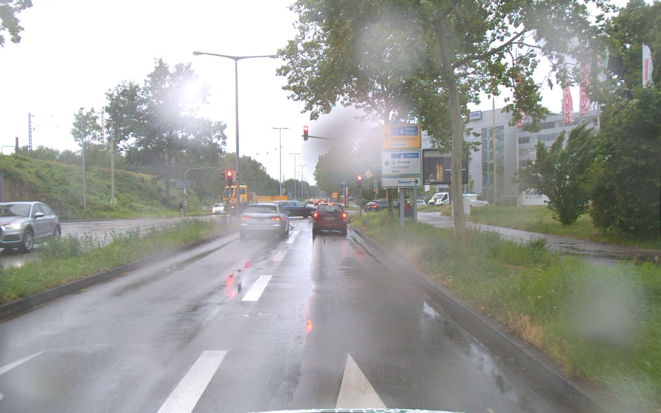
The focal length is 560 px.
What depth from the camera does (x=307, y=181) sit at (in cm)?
2693

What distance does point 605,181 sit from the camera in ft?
67.5

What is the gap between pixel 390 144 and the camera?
26885 millimetres

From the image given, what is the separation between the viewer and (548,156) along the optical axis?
25.0 m

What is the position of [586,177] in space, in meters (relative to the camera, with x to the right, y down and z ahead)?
(11.36, -1.12, 25.17)

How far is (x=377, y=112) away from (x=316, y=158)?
5882 millimetres

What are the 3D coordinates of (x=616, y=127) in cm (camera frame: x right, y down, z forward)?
(873, -223, 1730)

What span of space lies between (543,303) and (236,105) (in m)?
30.7

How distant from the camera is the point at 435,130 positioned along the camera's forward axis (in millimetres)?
30901

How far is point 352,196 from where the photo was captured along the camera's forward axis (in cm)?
2710

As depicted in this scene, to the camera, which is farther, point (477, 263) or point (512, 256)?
point (512, 256)

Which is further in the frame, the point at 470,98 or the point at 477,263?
the point at 470,98

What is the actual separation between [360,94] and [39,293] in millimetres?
20124

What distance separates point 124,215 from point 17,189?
1036 centimetres

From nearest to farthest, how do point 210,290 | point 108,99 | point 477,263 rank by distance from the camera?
1. point 210,290
2. point 477,263
3. point 108,99

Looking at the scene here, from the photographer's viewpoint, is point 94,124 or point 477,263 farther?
point 94,124

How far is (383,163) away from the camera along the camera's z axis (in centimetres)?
2693

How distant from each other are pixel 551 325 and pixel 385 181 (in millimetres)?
21536

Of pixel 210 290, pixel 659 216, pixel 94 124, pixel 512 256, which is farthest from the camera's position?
pixel 94 124

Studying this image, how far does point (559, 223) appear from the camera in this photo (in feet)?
92.3

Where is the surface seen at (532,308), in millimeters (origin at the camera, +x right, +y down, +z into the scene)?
(2143, 1099, 6050)

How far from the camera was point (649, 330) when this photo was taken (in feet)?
15.8

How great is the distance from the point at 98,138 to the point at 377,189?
49.0 metres
